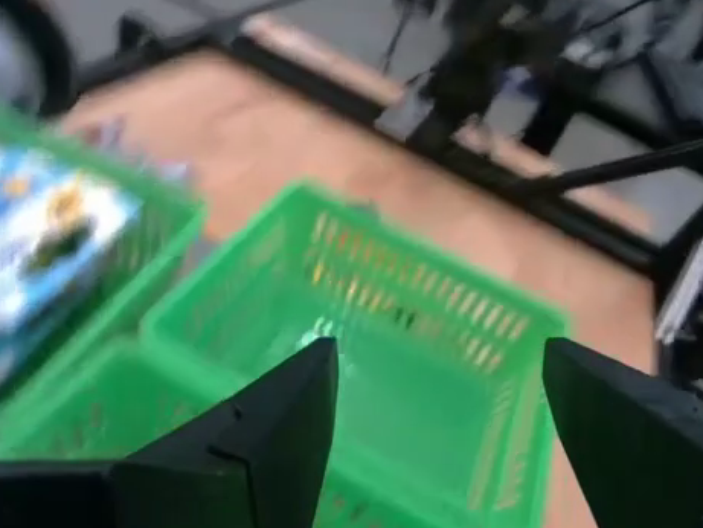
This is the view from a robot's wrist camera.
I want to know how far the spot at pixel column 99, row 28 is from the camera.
2332 mm or so.
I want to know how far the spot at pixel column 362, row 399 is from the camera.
248 mm or so.
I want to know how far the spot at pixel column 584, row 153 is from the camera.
999 mm or so.
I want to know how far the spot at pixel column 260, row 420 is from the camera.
69 mm or so.
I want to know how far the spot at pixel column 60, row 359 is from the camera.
159 mm or so.
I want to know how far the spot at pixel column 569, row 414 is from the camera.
90 mm or so.
